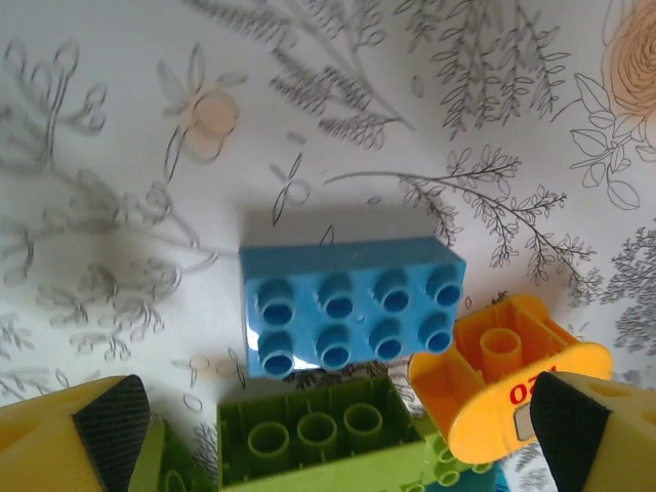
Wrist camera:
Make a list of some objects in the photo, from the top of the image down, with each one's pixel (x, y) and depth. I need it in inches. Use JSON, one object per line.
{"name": "blue toy brick", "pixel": [327, 306], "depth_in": 4.2}
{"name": "orange toy block", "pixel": [478, 393], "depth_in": 4.8}
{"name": "green toy brick", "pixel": [359, 436], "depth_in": 5.1}
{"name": "green toy brick", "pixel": [164, 463], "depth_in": 4.9}
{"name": "green toy brick", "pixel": [441, 466], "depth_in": 6.6}

